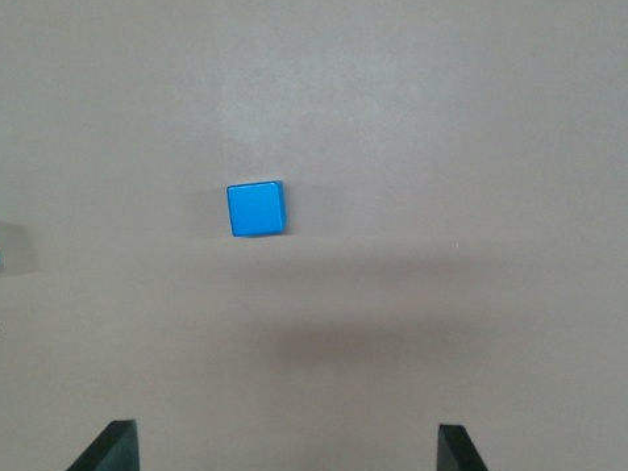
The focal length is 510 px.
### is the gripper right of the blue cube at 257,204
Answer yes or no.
Yes

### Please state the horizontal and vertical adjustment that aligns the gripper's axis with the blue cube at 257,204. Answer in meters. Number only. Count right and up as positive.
[-0.052, 0.064]

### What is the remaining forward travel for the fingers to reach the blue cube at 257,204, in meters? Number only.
0.341

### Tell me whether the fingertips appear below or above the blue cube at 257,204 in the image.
Below

